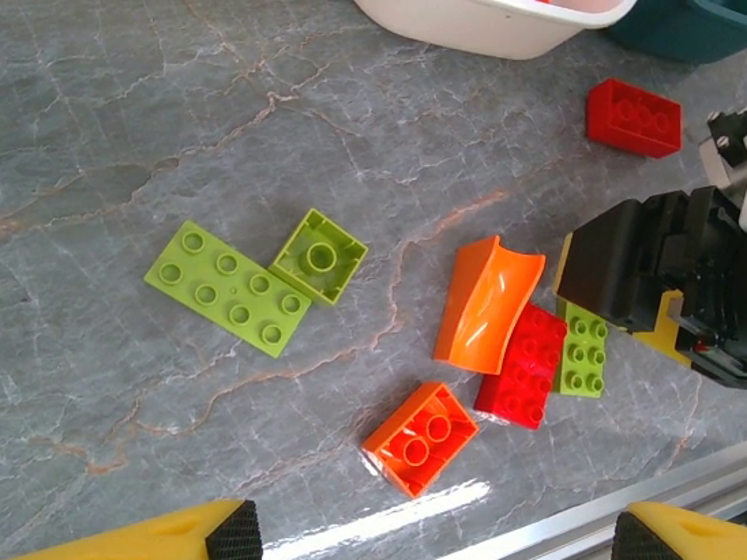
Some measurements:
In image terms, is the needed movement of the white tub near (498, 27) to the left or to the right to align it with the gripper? left
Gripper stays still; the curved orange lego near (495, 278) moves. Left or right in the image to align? left
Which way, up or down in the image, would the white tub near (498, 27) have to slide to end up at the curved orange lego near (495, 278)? down
